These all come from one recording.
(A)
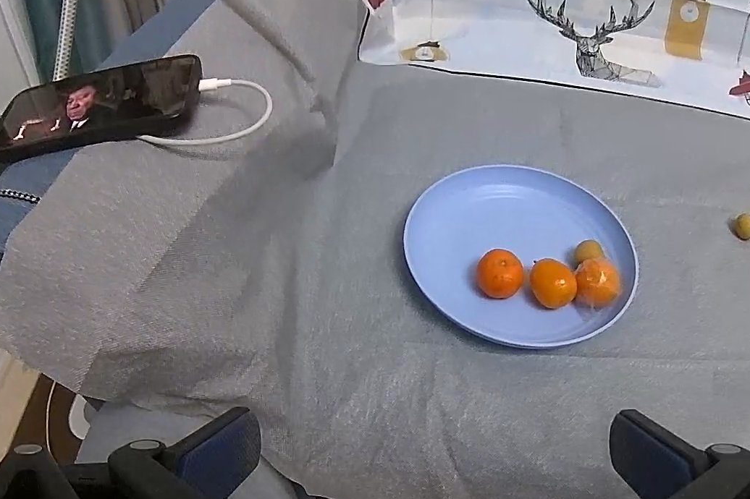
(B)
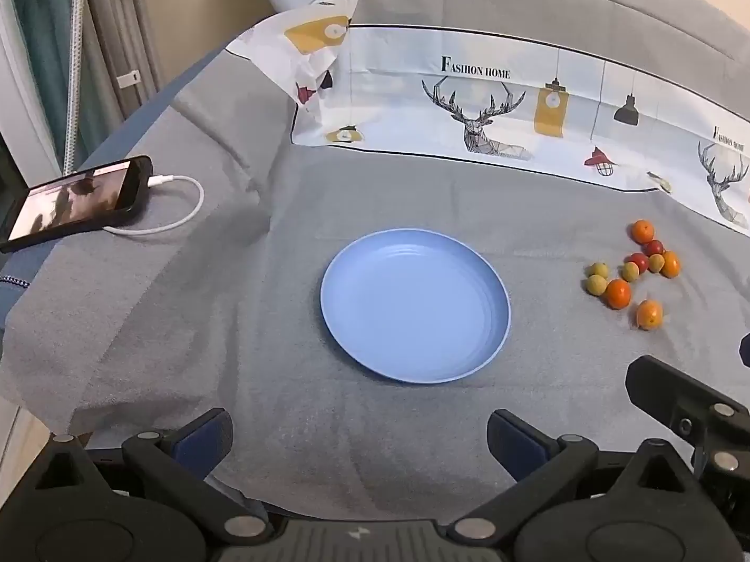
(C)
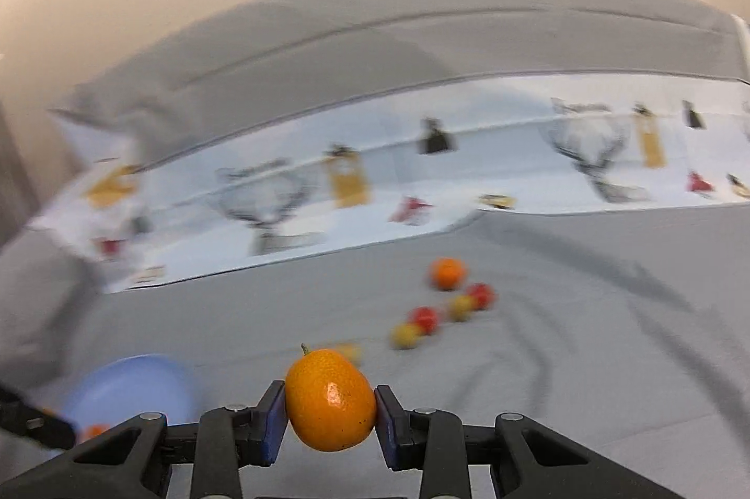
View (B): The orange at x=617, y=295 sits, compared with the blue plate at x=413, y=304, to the right in the photo.
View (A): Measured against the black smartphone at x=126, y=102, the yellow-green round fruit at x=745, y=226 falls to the right in the image.
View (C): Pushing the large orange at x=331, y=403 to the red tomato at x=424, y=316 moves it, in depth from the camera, farther
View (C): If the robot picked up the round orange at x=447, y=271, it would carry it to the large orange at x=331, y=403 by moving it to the left in the frame.
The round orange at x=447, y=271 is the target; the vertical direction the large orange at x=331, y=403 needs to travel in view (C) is up.
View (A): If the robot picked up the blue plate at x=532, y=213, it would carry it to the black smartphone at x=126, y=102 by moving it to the left in the frame.
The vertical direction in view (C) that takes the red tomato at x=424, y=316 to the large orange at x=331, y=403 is down.
